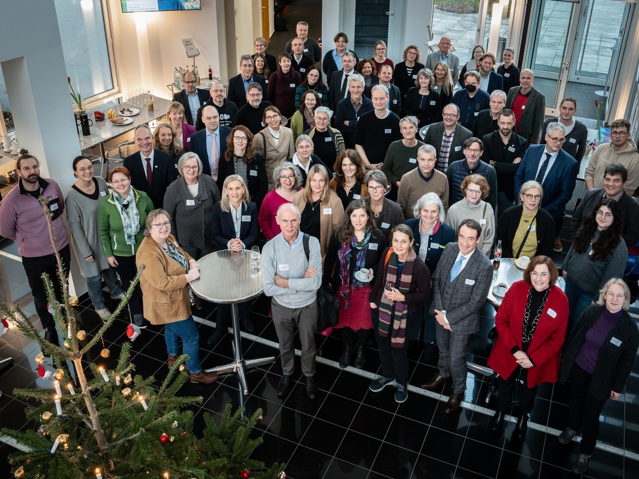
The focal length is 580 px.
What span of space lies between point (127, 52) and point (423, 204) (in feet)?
25.8

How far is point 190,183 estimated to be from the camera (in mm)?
5340

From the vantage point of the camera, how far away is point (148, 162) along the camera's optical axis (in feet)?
19.3

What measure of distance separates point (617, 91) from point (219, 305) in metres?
8.54

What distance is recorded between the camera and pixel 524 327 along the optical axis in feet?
13.7

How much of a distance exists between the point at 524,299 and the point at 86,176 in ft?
12.7

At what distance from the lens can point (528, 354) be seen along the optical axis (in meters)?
4.18

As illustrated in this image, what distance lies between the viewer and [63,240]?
208 inches

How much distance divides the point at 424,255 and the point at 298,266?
1.07 meters

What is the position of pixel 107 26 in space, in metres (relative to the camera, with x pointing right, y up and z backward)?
(-3.62, 3.64, -9.89)

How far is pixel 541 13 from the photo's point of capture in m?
11.4

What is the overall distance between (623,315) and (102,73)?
9.12 meters

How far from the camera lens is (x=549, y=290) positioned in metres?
4.03

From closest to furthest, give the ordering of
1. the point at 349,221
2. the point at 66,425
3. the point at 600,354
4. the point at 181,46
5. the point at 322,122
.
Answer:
the point at 66,425, the point at 600,354, the point at 349,221, the point at 322,122, the point at 181,46

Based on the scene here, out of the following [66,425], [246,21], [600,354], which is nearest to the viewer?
[66,425]

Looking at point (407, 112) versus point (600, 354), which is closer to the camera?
point (600, 354)

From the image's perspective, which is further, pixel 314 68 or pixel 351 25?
pixel 351 25

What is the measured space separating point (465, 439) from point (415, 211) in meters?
1.83

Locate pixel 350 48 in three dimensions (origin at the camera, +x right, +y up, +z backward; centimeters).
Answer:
(58, 365, -1104)

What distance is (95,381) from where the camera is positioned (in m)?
2.73

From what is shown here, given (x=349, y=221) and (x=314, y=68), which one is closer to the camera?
(x=349, y=221)

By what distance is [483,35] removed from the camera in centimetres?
1173

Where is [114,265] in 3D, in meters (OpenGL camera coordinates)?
(-1.93, -0.25, -5.44)
